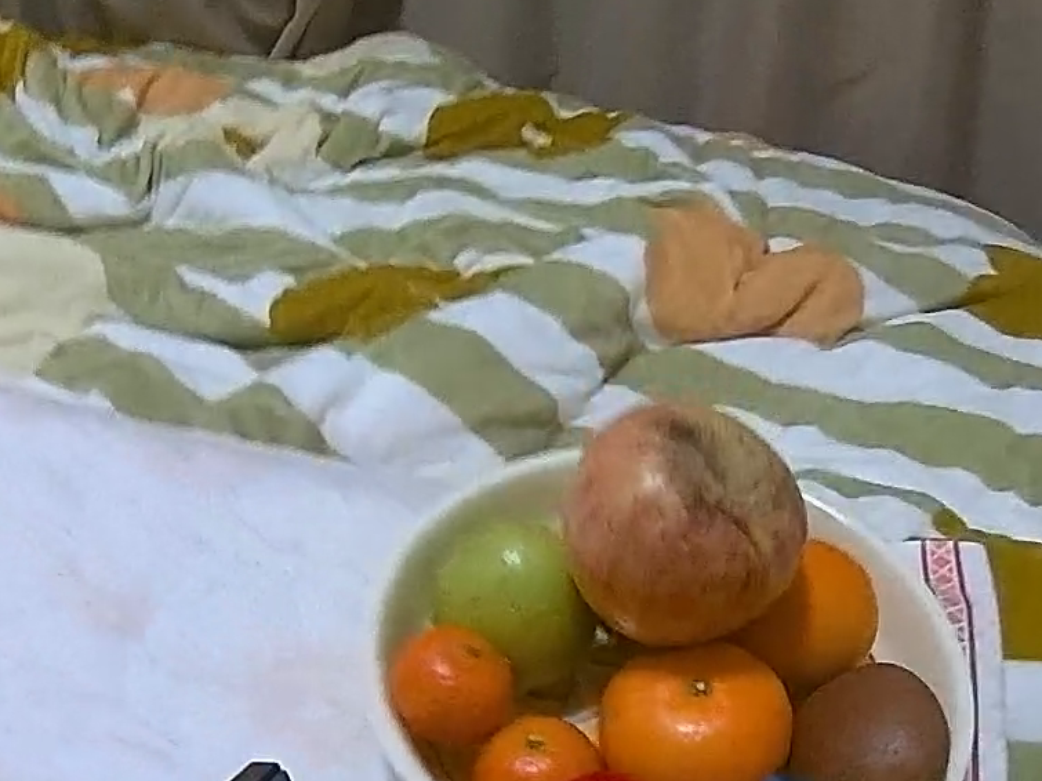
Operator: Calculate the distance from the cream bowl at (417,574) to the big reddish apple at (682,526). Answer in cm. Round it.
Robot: 11 centimetres.
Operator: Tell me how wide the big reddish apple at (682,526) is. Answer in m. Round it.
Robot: 0.07 metres.
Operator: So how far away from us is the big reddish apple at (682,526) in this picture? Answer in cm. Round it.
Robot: 27 centimetres.
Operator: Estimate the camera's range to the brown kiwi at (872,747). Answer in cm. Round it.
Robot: 28 centimetres.
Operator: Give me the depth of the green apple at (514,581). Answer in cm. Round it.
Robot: 32 centimetres.
